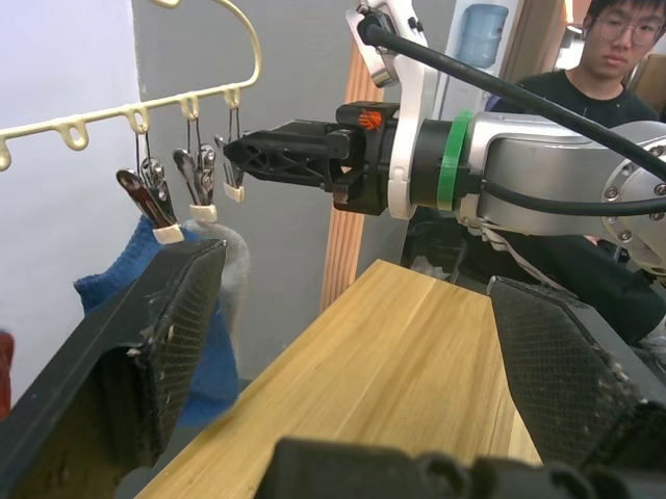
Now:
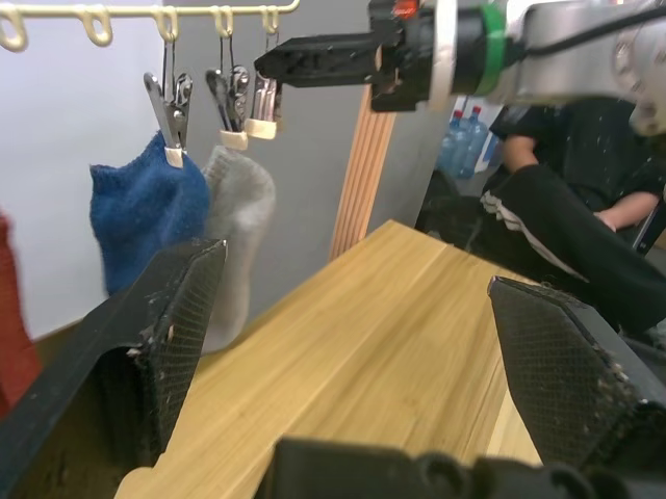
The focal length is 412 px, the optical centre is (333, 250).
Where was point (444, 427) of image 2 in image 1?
hidden
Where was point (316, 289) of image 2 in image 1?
[312, 341]
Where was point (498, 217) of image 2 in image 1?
[484, 239]
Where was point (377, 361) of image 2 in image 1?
[381, 412]
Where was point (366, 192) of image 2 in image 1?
[352, 239]
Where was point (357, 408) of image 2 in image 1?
hidden
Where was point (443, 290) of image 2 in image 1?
[438, 328]
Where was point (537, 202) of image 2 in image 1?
hidden
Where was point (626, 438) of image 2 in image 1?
on the gripper
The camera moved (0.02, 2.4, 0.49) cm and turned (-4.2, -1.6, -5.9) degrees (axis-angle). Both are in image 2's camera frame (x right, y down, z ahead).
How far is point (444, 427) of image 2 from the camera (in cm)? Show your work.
Same point in image 1: hidden, so can't triangulate
Depth by eye ≈ 35.6 cm
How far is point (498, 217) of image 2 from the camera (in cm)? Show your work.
Same point in image 1: (484, 239)
Lens distortion: small
With the camera's turn undone = (484, 239) rotated by (4.2, 1.6, 5.9) degrees = (500, 225)
Disparity in y = 225 - 217 = 8 px, too small to triangulate
Depth by eye ≈ 93.4 cm
